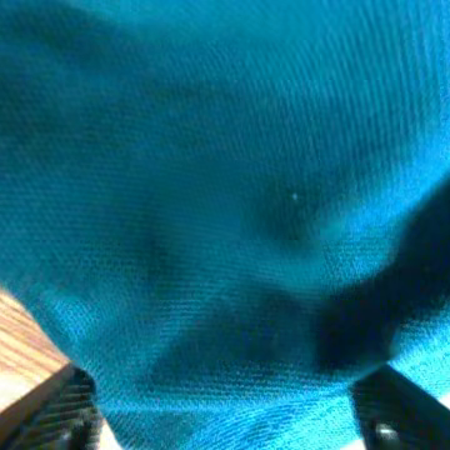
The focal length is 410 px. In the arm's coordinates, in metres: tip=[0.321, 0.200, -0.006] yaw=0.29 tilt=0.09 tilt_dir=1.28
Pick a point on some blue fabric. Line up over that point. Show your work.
Blue fabric: pixel (283, 193)
Spot straight below the gripper: (235, 372)
Gap right in the image ≈ 0.009 m
Gap up in the image ≈ 0.042 m
Image right, in the arm's axes = (cos(yaw), sin(yaw)) = (cos(0.29), sin(0.29)) = (0.958, 0.286)
Image up, in the arm's axes = (-sin(yaw), cos(yaw)) = (-0.286, 0.958)
Move = gap right × image right + gap up × image up = 0.009 × (0.958, 0.286) + 0.042 × (-0.286, 0.958) = (-0.003, 0.043) m
Target = tip + move = (0.321, 0.200) + (-0.003, 0.043) = (0.318, 0.243) m
Length of the move = √((-0.003)² + 0.043²) = 0.043 m
Lined up to begin with (within 0.02 m)? 0.043 ≥ 0.02, so no
